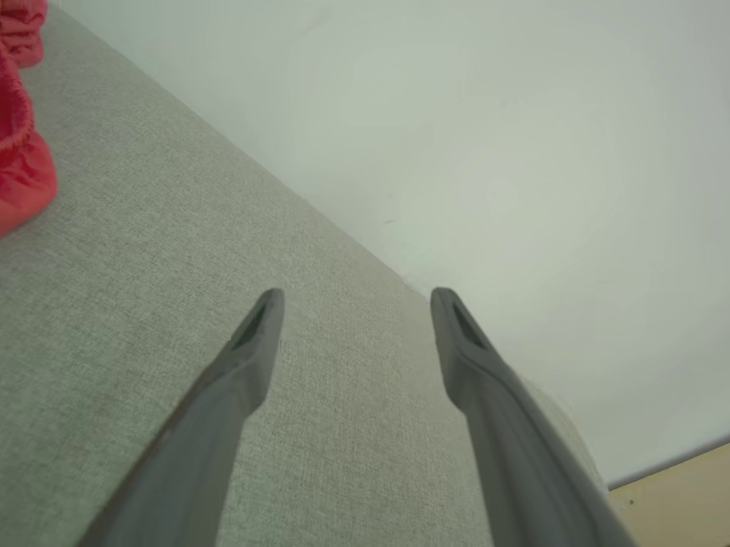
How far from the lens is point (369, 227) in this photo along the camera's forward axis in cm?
63.8

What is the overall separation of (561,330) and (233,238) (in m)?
0.76

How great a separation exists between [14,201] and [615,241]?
79.7 centimetres

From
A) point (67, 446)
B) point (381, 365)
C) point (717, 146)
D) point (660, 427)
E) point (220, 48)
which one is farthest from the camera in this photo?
point (660, 427)

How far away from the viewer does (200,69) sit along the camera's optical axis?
0.47m

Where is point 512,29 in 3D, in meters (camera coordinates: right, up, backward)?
(0.189, 0.314, -0.472)

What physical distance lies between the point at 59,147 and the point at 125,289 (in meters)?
0.10

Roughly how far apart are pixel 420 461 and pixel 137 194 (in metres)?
0.25

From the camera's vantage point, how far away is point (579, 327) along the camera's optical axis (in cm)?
80.2

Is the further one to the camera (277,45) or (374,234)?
(374,234)

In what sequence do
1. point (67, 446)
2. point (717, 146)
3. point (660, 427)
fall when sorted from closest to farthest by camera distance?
point (67, 446)
point (717, 146)
point (660, 427)

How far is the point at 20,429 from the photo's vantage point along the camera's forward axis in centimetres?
12.3

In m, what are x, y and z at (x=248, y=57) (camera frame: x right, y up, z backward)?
(-0.151, 0.281, -0.471)

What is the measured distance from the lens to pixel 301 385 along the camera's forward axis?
221mm

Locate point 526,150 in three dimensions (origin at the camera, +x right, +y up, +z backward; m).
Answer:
(0.244, 0.186, -0.570)

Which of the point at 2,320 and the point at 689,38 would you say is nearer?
the point at 2,320

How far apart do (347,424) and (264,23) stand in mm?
475

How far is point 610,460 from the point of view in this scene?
1.16 m

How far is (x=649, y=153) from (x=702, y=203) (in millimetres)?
163

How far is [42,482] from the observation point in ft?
0.39

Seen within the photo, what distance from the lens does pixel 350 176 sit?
580mm

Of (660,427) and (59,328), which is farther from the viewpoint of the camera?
(660,427)

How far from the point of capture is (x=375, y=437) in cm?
24.1
